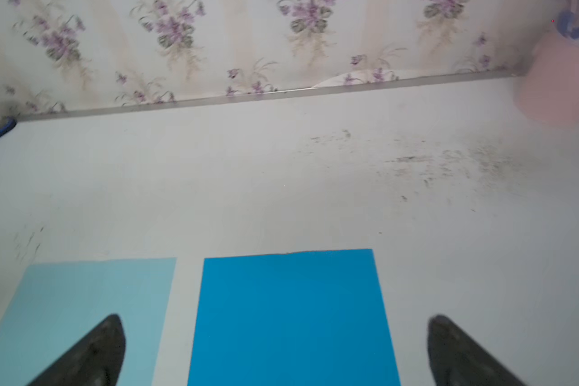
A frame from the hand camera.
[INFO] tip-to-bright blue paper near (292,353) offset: 21 mm right, 223 mm down, 136 mm forward
